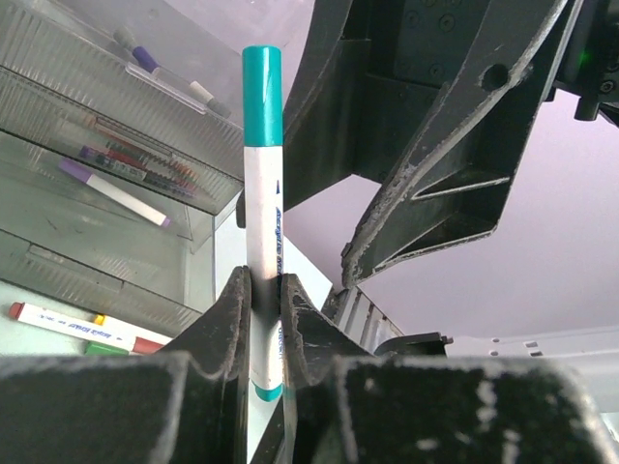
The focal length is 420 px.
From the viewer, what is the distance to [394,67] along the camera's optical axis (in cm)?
18.3

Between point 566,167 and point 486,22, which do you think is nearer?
point 486,22

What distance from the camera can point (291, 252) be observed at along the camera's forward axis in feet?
2.064

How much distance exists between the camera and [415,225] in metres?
0.156

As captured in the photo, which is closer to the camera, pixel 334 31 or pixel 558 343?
pixel 334 31

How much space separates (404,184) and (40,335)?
0.934 feet

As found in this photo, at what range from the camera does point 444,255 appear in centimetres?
65.5

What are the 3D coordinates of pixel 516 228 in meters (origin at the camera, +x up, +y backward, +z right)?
(0.005, -0.615, 0.293)

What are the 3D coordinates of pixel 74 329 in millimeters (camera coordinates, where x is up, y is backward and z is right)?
(-73, -297, -176)

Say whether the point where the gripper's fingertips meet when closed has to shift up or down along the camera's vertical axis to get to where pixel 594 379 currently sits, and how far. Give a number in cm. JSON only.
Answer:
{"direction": "down", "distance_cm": 8.8}

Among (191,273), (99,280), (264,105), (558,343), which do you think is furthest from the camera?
(191,273)

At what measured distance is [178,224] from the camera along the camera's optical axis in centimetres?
47.1

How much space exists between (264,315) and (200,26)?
1.459 feet

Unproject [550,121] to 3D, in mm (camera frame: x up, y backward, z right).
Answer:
(143, -559, 309)

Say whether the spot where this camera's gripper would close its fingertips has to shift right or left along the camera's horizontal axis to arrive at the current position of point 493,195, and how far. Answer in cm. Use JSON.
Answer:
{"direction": "right", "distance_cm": 8.7}

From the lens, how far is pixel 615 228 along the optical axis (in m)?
0.582

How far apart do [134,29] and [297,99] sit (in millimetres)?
352

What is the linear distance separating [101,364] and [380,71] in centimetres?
18.1

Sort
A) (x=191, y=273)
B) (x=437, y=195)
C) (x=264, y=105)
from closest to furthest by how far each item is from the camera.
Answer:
(x=264, y=105), (x=437, y=195), (x=191, y=273)

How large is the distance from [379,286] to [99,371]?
68.6cm

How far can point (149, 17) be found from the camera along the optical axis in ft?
1.397

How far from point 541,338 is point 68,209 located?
1.392 ft

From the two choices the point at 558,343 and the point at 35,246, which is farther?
the point at 558,343

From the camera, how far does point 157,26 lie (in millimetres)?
432

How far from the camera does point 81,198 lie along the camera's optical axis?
1.287ft

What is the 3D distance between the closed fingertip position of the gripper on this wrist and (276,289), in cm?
1.8

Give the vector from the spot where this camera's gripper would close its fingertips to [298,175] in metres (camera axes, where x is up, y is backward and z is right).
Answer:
(0.042, -0.028, 0.009)
